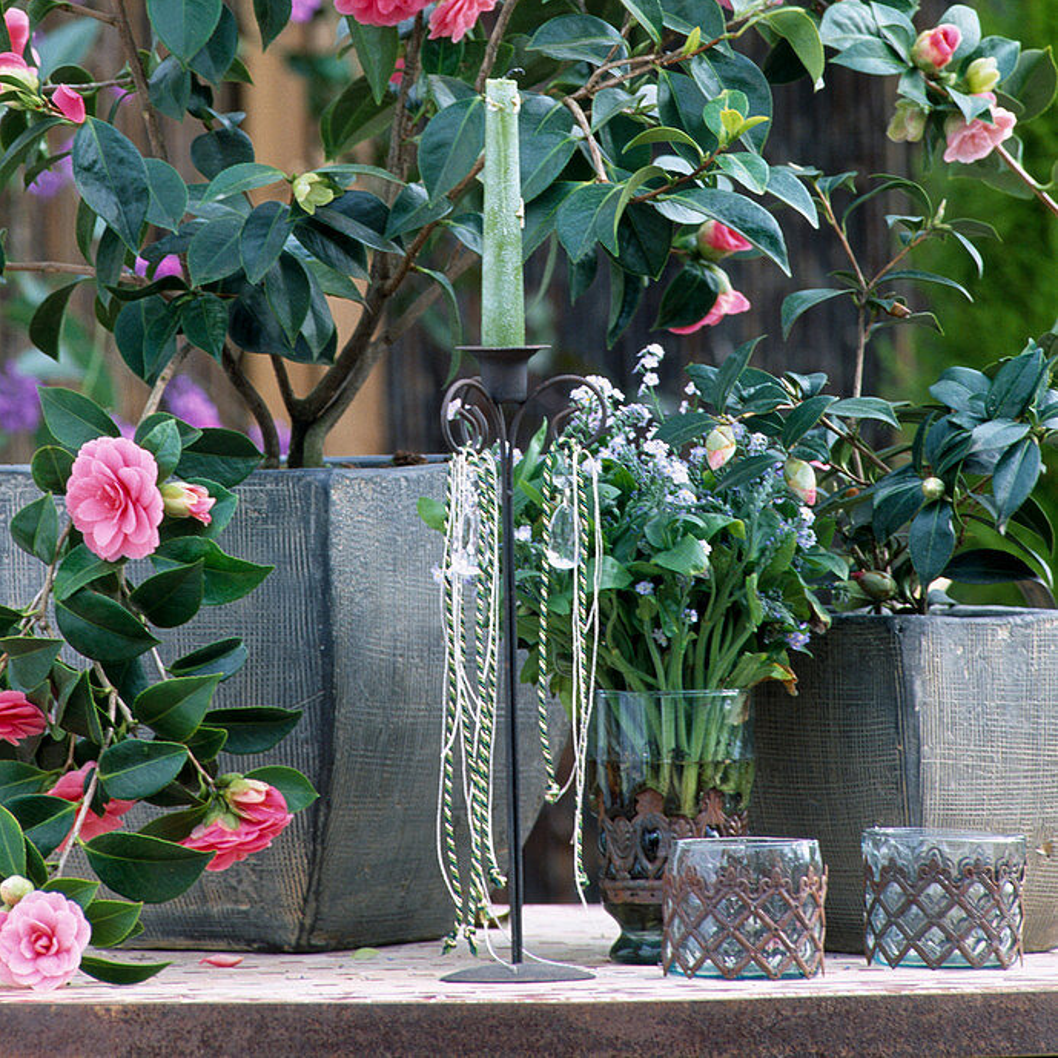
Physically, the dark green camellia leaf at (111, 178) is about 0.07m in length.
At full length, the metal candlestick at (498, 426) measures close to 0.33m.
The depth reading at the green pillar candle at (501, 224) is 1.61m.
